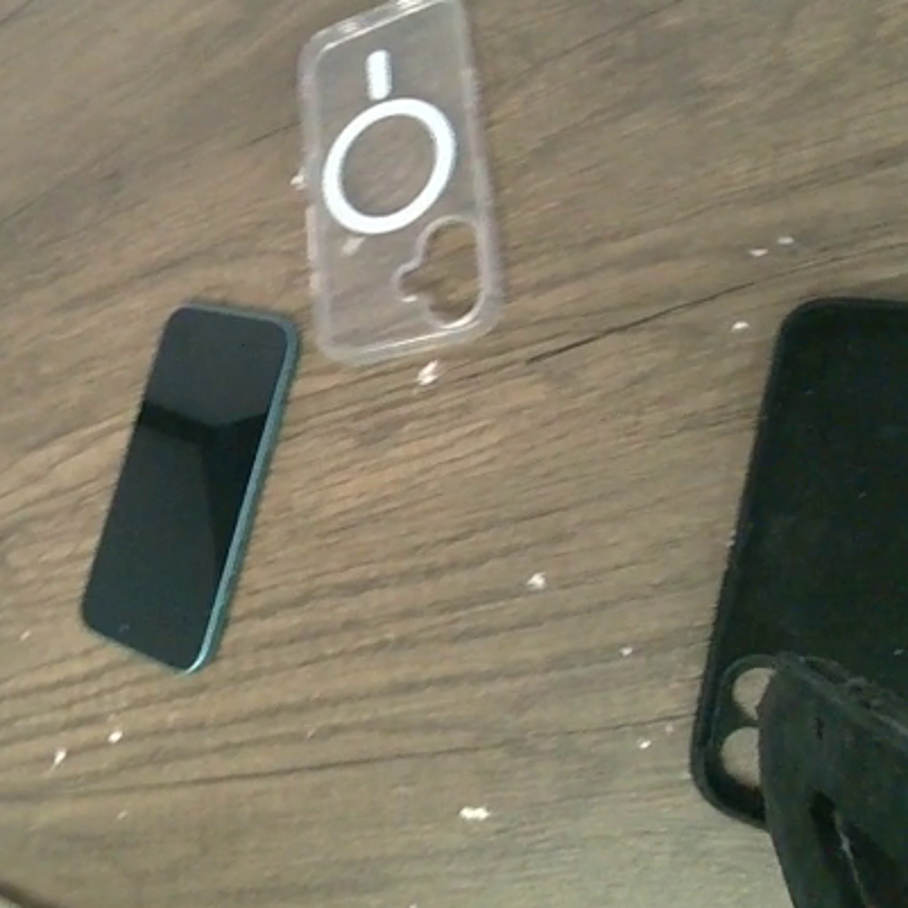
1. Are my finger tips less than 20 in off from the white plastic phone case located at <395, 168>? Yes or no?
Yes
